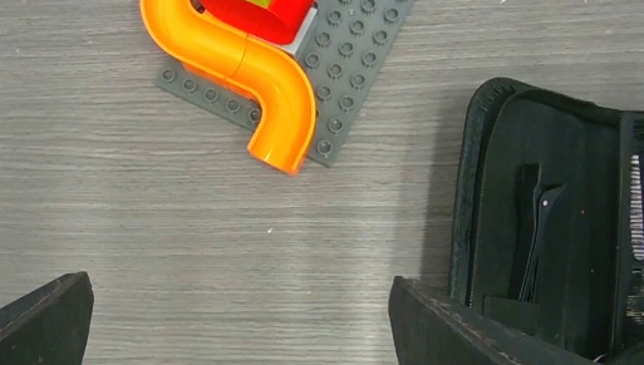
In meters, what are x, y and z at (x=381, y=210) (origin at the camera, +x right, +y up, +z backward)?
(0.035, -0.018, -0.345)

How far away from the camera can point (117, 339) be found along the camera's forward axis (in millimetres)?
324

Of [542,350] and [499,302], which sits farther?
[499,302]

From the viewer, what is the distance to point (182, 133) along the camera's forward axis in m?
0.351

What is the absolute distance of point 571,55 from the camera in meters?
0.368

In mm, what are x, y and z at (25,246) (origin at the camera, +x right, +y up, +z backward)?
(-195, -42, -333)

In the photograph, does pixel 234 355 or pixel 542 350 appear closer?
pixel 542 350

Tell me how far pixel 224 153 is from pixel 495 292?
0.181 meters

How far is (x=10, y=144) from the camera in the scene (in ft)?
1.135

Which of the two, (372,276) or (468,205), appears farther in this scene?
(372,276)

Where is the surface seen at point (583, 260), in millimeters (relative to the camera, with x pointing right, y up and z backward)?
(150, -46, -333)

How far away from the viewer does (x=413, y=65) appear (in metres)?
0.363

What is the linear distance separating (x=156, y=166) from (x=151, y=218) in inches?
1.38

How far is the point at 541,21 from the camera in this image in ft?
1.219

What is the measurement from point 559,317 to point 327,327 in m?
0.133

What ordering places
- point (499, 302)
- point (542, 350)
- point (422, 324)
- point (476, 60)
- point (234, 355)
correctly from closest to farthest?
point (542, 350) < point (422, 324) < point (499, 302) < point (234, 355) < point (476, 60)

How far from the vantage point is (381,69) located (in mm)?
362

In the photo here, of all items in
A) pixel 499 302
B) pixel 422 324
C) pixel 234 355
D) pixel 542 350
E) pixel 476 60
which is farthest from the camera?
pixel 476 60

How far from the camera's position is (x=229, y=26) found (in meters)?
0.336

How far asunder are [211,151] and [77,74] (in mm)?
109

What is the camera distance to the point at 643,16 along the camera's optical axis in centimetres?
37.4

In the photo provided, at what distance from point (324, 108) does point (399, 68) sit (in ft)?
0.187

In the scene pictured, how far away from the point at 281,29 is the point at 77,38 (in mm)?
153
